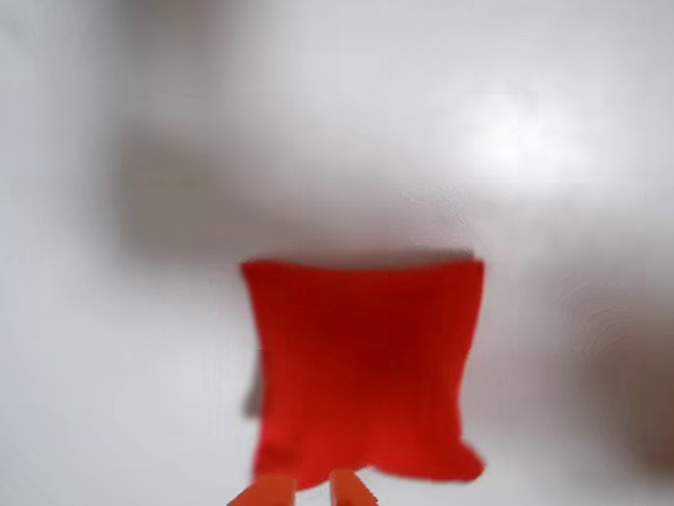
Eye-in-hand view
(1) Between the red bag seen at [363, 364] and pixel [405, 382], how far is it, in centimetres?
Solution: Roughly 1.8 centimetres in a straight line.
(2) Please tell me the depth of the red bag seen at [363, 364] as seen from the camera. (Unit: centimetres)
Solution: It's 18.9 centimetres away.
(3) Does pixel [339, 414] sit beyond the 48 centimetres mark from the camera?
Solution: No
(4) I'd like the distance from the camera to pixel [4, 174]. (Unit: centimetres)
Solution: Its depth is about 17.1 centimetres.
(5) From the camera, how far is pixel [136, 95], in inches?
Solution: 6.3 inches from the camera.
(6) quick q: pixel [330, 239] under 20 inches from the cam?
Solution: Yes
